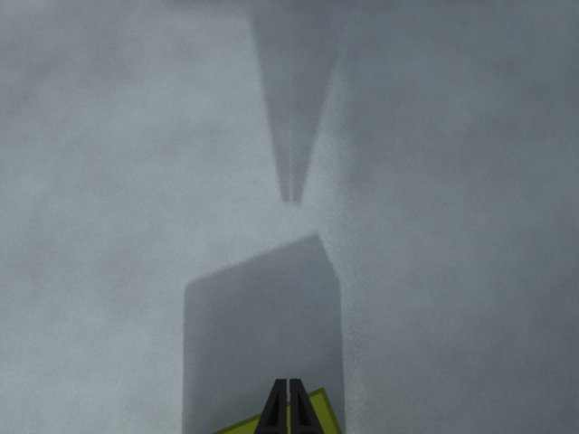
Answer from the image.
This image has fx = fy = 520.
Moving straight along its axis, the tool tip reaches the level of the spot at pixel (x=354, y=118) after 9.8 cm.
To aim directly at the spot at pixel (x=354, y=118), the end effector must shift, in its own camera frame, up.
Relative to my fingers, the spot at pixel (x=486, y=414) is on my right.
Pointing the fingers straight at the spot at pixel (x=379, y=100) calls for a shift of 3.9 cm right and 7.2 cm up.
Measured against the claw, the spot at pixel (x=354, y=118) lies right.
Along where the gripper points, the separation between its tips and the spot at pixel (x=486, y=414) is 2.5 cm.
